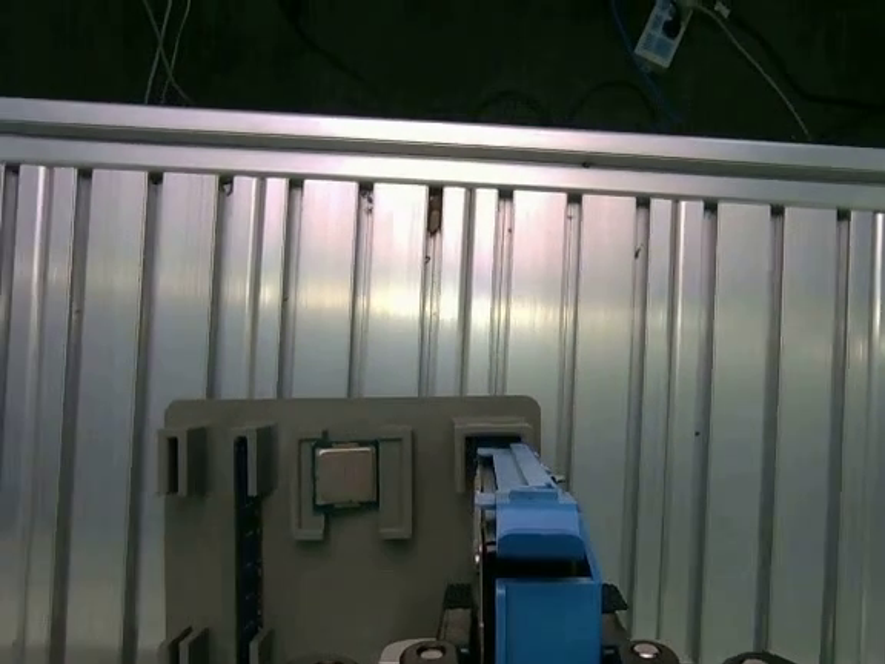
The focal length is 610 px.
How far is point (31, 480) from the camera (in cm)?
33.9
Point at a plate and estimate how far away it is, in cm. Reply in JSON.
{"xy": [414, 615], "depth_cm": 33.5}
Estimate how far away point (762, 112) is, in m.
1.206
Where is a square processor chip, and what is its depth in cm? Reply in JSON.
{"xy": [344, 474], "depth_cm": 32.8}
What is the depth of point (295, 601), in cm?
33.4
